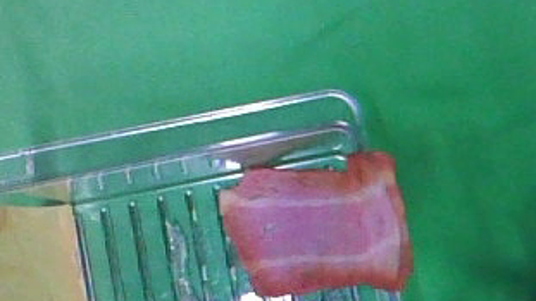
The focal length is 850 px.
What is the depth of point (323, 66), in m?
0.333
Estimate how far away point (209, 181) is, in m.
0.329
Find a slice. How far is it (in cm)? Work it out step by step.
Position in the image: (305, 229)
Opposite edges: (306, 171), (325, 288)
Span in the image = √((325 − 306)² + (288 − 171)²) = 119 px
True span ≈ 4.5 cm
Distance = focal length × true span / span in the image = 850 × 4.5 / 119 = 32.1 cm
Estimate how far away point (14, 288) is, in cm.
28.7
